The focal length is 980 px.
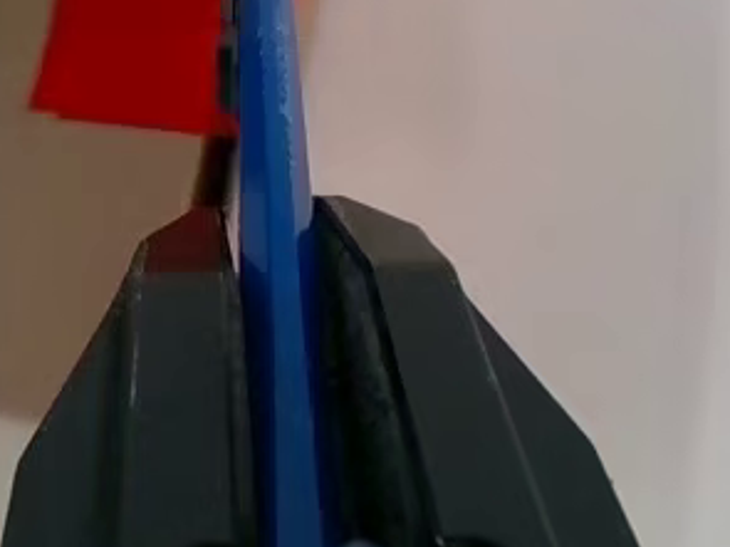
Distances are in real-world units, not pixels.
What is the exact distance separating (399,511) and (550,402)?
0.048 ft

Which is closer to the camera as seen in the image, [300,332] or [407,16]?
[300,332]

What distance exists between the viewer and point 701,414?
0.20 m

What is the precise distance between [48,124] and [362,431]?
97 mm

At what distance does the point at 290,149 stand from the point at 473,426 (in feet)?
0.11

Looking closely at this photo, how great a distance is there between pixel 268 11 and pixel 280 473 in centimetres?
5.6

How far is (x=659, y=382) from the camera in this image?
0.673 feet

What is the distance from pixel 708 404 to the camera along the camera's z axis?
0.20 m

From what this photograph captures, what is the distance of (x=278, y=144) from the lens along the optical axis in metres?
0.09

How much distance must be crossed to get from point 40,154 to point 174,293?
0.08m

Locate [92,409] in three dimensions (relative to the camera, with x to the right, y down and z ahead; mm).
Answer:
(-18, 9, 66)

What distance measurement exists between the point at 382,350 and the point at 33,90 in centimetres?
9.9

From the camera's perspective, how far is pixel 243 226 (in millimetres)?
83

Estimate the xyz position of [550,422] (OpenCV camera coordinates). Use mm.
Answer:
(12, 10, 70)

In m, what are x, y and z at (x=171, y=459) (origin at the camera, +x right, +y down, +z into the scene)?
(-0.012, 0.012, 0.062)

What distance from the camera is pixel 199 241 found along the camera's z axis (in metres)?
0.08

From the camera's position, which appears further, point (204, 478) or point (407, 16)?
point (407, 16)

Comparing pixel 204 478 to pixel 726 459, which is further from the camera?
pixel 726 459

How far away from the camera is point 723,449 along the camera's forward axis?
0.668 ft

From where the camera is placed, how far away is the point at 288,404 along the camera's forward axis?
7.0cm

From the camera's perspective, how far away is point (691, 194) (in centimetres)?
20.9
